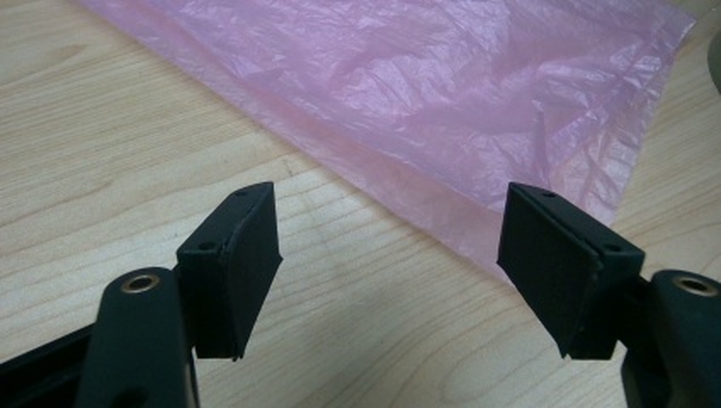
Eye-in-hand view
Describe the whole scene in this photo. A sheer, wrinkled pink plastic bag lies flat on a light wood-grain surface. Two black gripper fingers reach in from the lower left and lower right, with nothing held between them. A small part of a dark, rounded object shows at the upper right edge.
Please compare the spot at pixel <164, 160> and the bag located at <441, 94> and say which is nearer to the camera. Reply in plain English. Weighing the spot at pixel <164, 160> against the bag located at <441, 94> for camera distance, the nearer is the spot at pixel <164, 160>.
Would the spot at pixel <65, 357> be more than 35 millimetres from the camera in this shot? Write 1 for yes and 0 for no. 1
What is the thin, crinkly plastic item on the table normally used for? Holding or carrying things
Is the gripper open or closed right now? It is open
